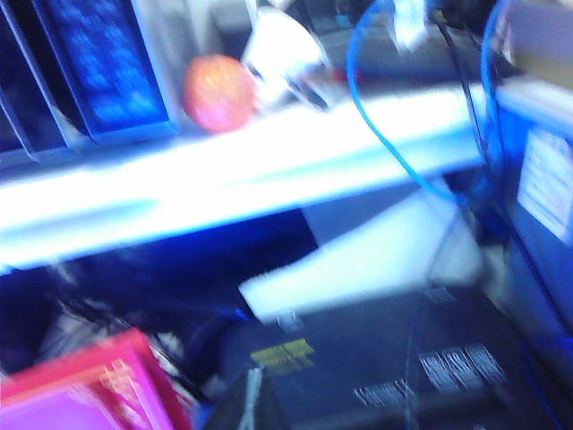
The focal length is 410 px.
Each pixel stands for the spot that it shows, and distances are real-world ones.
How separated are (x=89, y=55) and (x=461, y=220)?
456 mm

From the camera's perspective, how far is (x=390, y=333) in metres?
0.480

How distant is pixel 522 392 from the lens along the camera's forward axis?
1.299 ft

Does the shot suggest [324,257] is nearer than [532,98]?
No

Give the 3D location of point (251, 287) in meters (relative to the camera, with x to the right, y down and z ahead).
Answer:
(-0.055, 0.100, 0.557)

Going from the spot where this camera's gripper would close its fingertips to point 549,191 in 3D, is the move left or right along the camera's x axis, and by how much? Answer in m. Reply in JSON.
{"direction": "right", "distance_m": 0.244}

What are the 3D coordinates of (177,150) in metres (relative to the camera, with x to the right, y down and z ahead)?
(-0.117, -0.065, 0.418)

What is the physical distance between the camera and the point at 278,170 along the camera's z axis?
43.3 centimetres

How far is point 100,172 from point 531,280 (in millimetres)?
456

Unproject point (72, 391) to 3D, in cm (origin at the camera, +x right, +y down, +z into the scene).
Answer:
(-24.3, 19.8, 45.3)

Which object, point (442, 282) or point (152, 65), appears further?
point (442, 282)

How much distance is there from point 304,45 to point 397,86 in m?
0.111

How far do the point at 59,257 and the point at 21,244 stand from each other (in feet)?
0.127

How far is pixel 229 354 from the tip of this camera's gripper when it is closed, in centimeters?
43.4

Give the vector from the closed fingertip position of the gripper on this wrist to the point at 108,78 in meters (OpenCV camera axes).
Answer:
(-0.152, -0.156, 0.264)

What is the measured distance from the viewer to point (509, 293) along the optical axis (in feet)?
1.577

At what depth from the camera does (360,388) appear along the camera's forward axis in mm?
429

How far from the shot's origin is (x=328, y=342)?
484 millimetres

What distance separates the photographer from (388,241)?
0.534 meters

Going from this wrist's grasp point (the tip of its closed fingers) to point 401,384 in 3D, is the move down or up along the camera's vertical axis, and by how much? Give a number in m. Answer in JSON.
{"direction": "down", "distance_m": 0.140}

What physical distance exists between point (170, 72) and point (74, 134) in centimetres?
10.6

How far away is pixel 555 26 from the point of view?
0.368 metres

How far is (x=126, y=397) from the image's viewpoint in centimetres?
45.6

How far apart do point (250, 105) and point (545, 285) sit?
1.157ft
